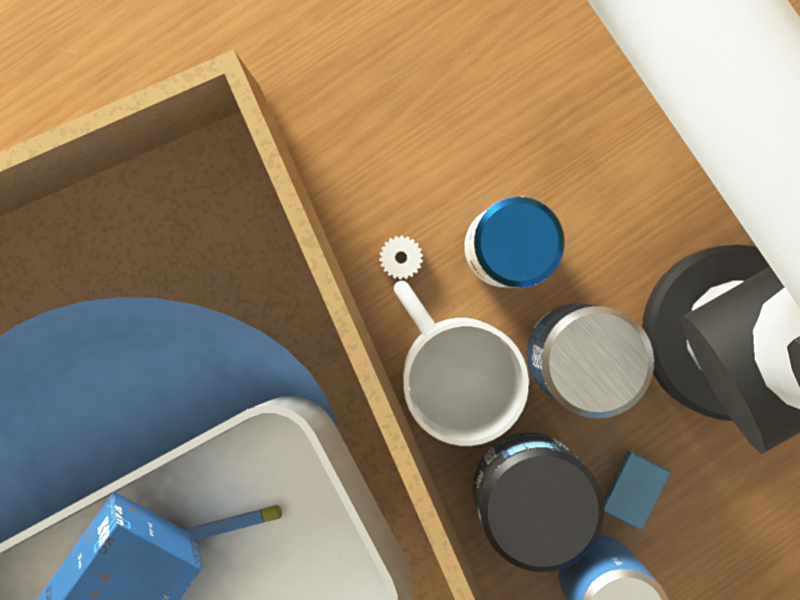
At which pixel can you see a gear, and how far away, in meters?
(410,253), 1.044 meters

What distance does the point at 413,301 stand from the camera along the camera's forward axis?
99.4 centimetres

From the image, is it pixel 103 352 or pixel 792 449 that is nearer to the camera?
pixel 103 352

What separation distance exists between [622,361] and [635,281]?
0.13 meters

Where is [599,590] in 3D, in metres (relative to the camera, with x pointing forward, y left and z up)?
(0.927, -0.116, -0.168)

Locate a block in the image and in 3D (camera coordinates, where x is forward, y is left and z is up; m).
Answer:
(635, 489), at (1.043, -0.153, -0.124)

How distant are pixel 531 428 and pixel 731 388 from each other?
0.23 m

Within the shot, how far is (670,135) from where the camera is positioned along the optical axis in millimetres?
1058

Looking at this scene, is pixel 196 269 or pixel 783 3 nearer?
pixel 783 3

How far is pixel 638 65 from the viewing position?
0.66 metres

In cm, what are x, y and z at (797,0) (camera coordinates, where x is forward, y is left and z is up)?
(105.7, -26.2, 19.8)

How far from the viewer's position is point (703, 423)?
3.479 ft

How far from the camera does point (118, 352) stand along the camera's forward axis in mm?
919

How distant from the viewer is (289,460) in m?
0.93

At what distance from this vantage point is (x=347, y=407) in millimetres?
1057

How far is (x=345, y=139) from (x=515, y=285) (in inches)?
7.58

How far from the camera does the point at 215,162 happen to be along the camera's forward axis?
1055 millimetres

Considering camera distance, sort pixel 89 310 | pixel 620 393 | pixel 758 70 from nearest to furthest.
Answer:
1. pixel 758 70
2. pixel 89 310
3. pixel 620 393

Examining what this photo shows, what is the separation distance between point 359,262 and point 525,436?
158mm
